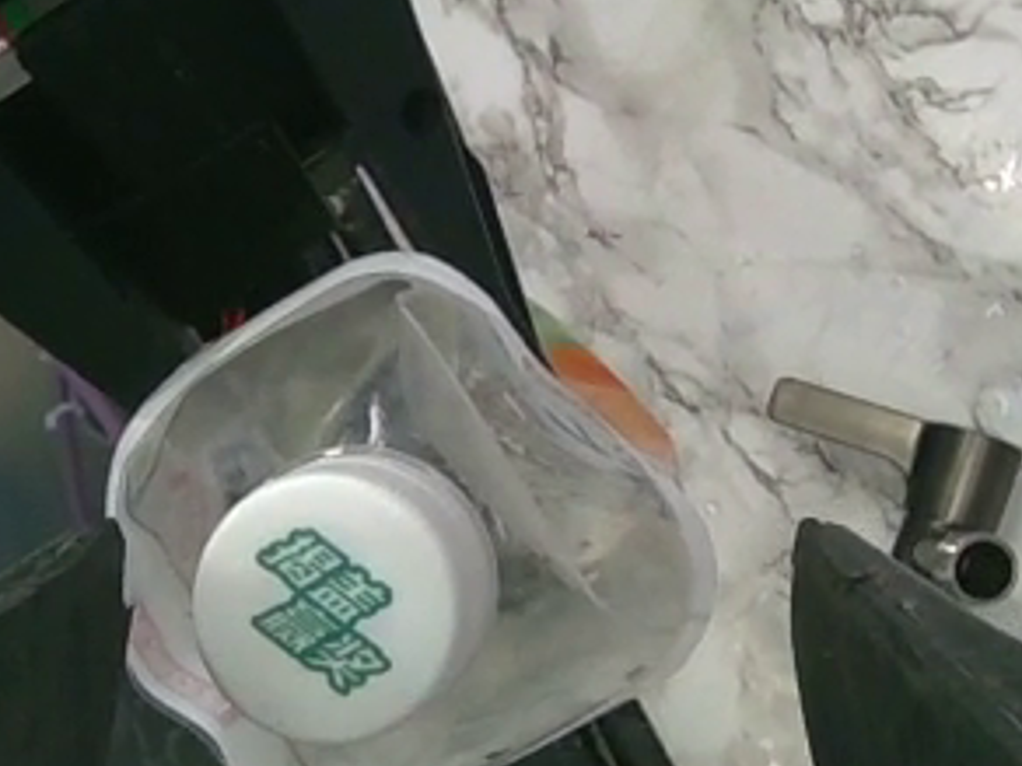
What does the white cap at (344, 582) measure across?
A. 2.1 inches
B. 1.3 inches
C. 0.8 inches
B.

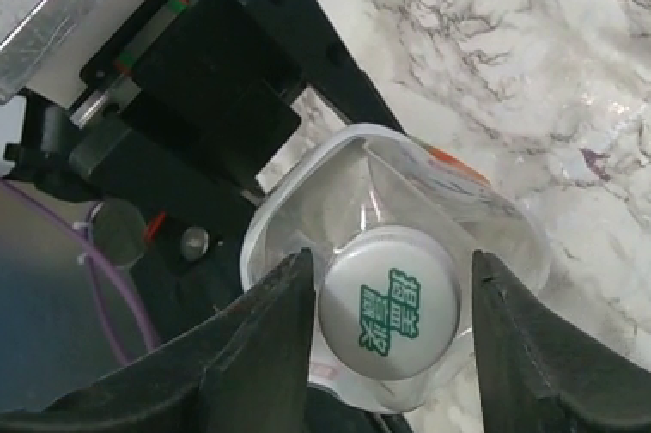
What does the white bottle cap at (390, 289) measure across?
1.1 inches

